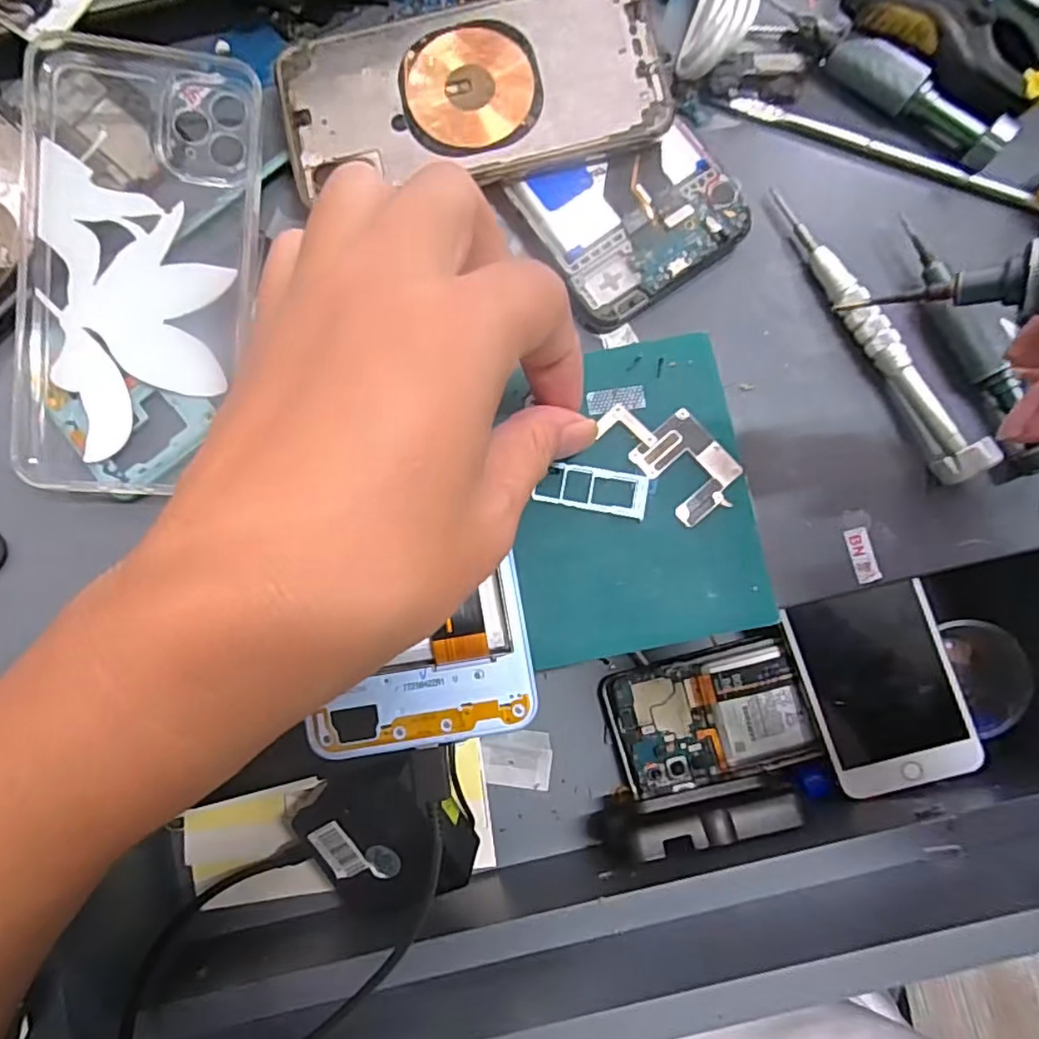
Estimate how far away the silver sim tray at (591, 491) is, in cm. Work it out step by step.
Edges: (539, 482), (647, 502)
Actual size ≈ 3.8 cm
Apparent size = √((647 - 539)² + (502 - 482)²) = 110 px
Focal length ≈ 620 px
Distance from the camera = focal length × actual size / apparent size = 620 × 3.8 / 110 = 21.4 cm
